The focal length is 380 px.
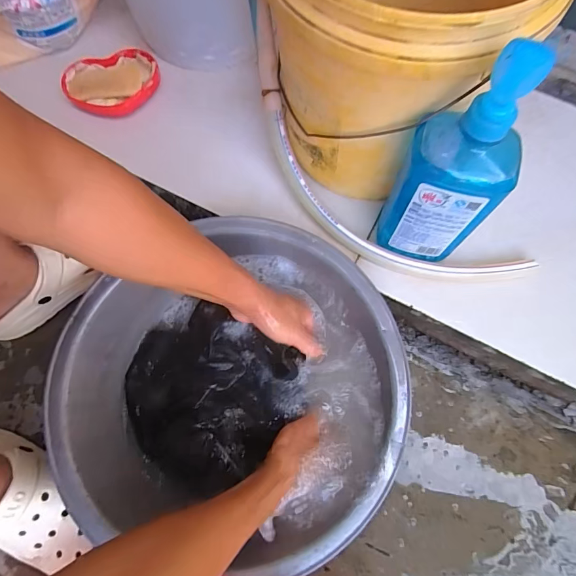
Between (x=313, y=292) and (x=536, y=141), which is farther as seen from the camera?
(x=536, y=141)

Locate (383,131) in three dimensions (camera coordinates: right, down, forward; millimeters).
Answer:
(91, -148, 354)

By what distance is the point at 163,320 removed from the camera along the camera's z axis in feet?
1.603

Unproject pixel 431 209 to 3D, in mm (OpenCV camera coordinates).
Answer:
(138, -75, 353)

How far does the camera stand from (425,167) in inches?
12.40

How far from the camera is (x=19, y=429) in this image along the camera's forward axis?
472 mm

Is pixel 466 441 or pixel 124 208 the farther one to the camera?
pixel 466 441

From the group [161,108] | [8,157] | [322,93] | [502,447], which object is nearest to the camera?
[8,157]

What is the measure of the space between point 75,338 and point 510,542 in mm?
535

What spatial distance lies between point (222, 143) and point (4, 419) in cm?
48.7

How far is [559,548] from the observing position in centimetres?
41.7

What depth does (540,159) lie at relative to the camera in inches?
19.79

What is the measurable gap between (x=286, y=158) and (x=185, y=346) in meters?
0.261

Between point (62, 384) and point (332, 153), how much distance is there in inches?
14.76

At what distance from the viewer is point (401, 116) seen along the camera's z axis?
0.338 meters

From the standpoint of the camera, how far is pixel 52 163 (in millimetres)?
234

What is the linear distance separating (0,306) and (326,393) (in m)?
0.396

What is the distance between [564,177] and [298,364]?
1.423ft

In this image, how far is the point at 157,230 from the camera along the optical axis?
0.990ft

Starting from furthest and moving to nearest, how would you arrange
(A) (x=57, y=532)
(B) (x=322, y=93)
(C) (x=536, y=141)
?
(C) (x=536, y=141)
(A) (x=57, y=532)
(B) (x=322, y=93)

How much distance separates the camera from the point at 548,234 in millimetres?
480

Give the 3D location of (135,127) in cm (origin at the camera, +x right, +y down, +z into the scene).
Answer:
(-25.3, -26.6, 63.7)

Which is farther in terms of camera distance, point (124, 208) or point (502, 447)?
point (502, 447)
